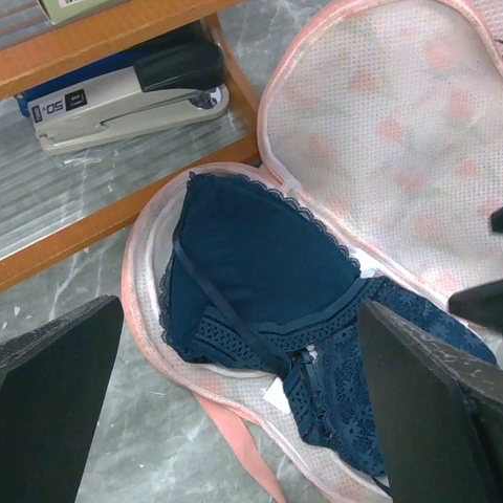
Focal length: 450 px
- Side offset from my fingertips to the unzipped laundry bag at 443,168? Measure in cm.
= right 15.6
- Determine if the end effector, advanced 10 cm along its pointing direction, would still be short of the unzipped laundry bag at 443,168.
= Yep.
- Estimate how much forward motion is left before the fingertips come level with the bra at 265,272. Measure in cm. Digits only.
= 12.0
